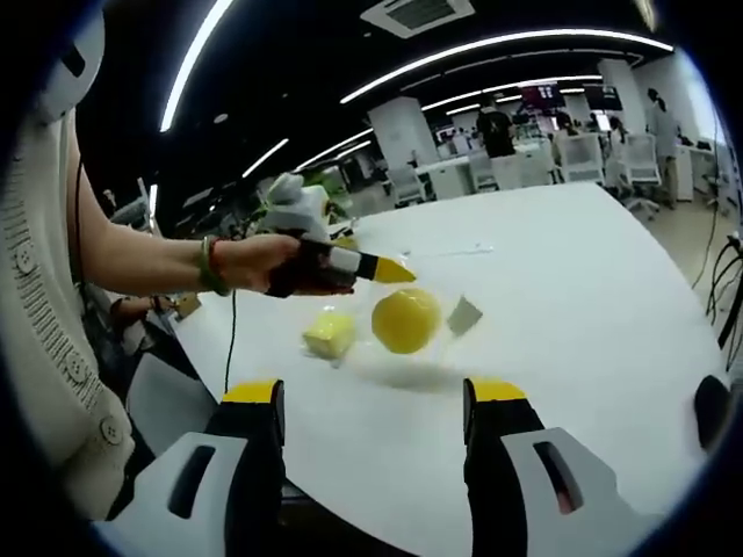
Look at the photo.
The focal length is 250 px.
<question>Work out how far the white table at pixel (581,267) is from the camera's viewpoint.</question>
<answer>13.2 inches</answer>
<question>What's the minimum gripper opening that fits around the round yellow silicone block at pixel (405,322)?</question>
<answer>3.2 inches</answer>
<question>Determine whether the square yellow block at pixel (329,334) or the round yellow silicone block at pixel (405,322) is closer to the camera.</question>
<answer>the round yellow silicone block</answer>
